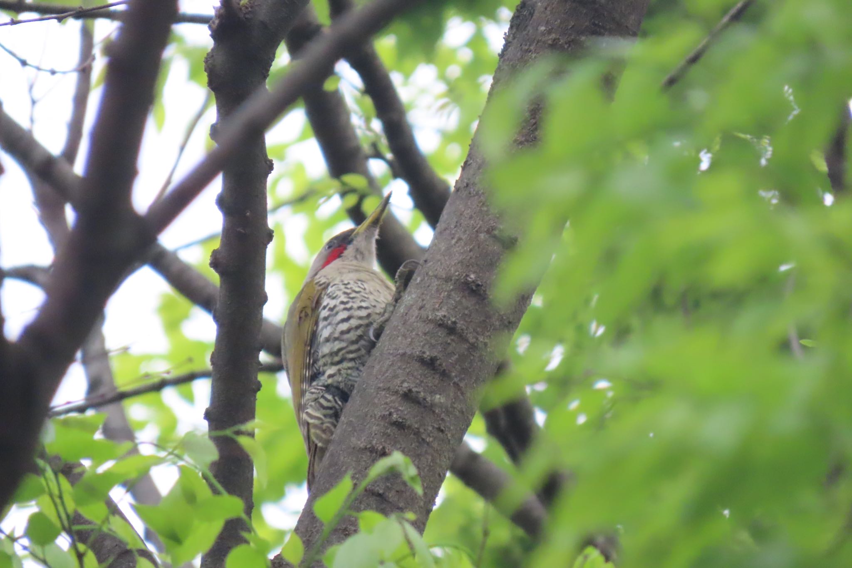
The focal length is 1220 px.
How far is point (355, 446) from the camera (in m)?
0.798
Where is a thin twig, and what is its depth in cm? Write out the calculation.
Position in the image: (141, 391)
Edge pixels: (48, 415), (279, 363)
Size in pixels = √((279 - 48)² + (415 - 363)²) = 237 px
True size ≈ 19.8 cm
Distance from the camera = focal length · true size / size in pixels = 1220 · 19.8 / 237 = 101.9 cm
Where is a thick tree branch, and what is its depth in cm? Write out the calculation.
Position in the image: (346, 147)
Edge pixels: (292, 27), (397, 267)
Size in pixels = √((397 - 292)² + (267 - 27)²) = 262 px
True size ≈ 25.2 cm
Distance from the camera = focal length · true size / size in pixels = 1220 · 25.2 / 262 = 117.3 cm
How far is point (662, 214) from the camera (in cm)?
59.0
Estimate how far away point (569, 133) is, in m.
0.601
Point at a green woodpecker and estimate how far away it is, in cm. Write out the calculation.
Position in the image: (333, 331)
Edge pixels: (308, 487), (387, 196)
Size in pixels = √((387 - 308)² + (487 - 196)²) = 302 px
True size ≈ 29.6 cm
Distance from the camera = focal length · true size / size in pixels = 1220 · 29.6 / 302 = 119.6 cm
